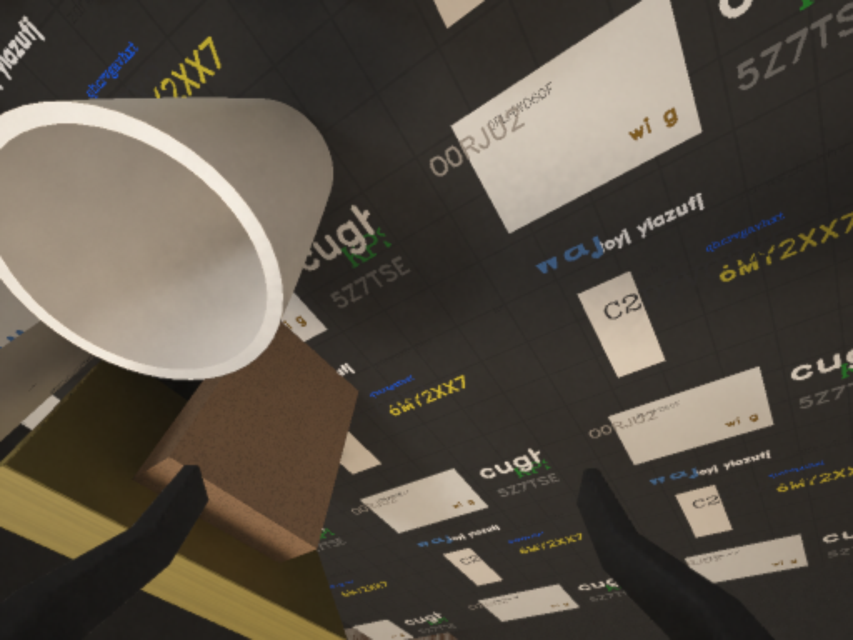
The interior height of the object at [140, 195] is 0.12 metres.
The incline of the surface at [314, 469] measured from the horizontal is 90 deg.
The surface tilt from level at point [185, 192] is 83 deg.
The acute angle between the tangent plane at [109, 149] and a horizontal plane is 84 deg.
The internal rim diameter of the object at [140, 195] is 0.08 metres.
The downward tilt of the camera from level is 55 deg.
